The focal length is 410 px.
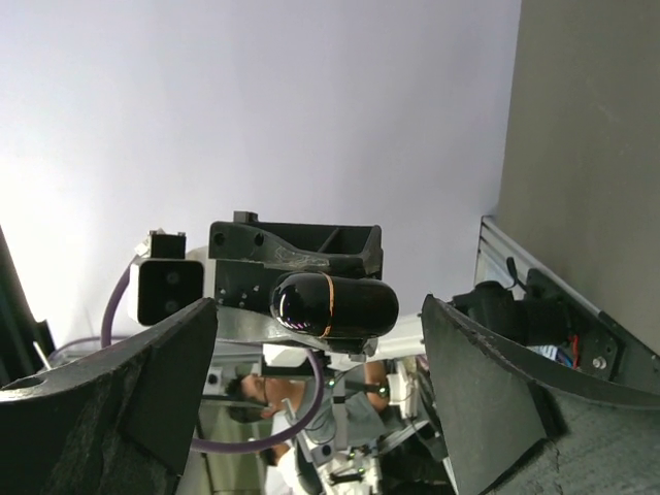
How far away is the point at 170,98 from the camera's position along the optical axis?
0.68 m

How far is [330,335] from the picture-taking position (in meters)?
0.14

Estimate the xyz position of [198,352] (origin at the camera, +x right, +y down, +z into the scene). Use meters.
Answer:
(-0.040, 0.031, 0.123)

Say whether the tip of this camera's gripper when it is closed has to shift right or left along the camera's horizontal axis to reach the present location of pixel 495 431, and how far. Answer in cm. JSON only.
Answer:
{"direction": "right", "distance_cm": 3.8}

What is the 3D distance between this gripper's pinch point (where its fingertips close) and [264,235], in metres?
0.08

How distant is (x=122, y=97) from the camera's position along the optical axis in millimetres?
678

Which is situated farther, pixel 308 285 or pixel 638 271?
pixel 638 271

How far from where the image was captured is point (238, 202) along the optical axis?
76.1 centimetres

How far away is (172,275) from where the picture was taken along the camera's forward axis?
253mm

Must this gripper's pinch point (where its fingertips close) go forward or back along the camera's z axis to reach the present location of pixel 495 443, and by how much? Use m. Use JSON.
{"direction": "back", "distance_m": 0.065}

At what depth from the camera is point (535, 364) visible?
0.280 ft

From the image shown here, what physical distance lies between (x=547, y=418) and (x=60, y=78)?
0.83 metres

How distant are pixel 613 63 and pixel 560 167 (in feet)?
0.45

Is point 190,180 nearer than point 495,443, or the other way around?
point 495,443

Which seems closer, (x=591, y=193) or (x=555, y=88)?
(x=591, y=193)

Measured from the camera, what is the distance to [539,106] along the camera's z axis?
22.65 inches

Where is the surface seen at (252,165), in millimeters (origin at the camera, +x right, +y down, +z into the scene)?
(-141, -155, 735)

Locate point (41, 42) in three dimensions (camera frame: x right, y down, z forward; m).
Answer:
(-0.462, -0.334, 0.641)

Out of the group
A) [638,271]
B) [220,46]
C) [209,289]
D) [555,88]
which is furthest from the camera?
[220,46]

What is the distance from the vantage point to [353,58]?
2.211 ft

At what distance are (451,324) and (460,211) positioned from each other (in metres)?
0.71

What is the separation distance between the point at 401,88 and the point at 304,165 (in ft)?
0.71

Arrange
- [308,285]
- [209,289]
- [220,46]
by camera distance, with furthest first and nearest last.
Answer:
[220,46]
[209,289]
[308,285]

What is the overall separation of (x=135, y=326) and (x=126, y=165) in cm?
34.7

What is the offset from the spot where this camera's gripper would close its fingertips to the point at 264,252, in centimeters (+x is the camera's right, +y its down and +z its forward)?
(-3.0, -1.9, 6.3)

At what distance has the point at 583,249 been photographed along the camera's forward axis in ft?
1.62

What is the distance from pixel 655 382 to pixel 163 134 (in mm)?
763
